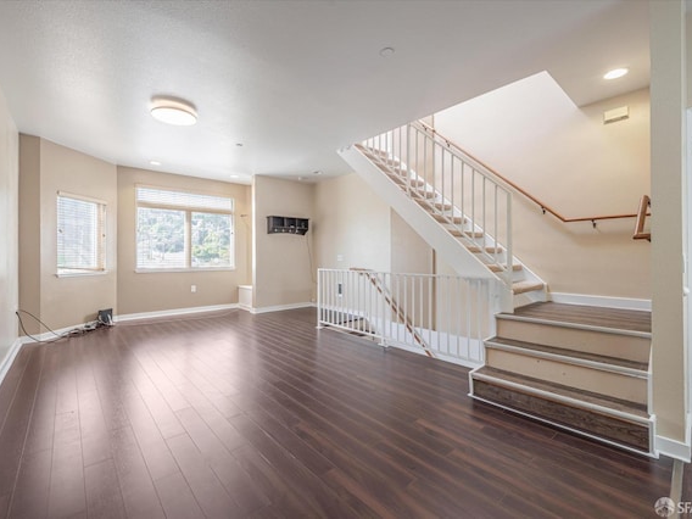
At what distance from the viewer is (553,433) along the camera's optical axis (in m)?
2.00

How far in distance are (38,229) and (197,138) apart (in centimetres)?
248

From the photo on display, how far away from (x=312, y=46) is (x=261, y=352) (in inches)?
126

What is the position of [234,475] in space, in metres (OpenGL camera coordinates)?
(-0.60, -1.17, -1.64)

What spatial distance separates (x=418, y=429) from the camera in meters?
2.05

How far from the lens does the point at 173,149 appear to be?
4.66m

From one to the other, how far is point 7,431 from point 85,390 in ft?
2.04

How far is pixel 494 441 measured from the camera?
1.91 meters

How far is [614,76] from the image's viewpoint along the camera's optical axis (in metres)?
2.75

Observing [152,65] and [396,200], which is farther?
[396,200]

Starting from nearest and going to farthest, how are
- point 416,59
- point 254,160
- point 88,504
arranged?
point 88,504
point 416,59
point 254,160

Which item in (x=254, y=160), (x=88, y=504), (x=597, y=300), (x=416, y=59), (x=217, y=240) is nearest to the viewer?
(x=88, y=504)

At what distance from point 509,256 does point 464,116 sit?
2.56 metres

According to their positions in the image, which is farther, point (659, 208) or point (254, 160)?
point (254, 160)

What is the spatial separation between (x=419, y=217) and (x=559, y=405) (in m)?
2.38

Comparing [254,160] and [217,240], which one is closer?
[254,160]

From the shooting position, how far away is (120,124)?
148 inches

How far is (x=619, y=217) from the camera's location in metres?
3.05

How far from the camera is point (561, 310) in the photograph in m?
3.04

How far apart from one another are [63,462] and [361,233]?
4999 millimetres

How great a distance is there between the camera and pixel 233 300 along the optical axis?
271 inches

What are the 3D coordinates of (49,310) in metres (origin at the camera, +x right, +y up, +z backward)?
(-4.22, -0.71, -4.32)

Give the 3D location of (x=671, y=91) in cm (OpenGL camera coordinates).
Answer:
(186, 96, -172)
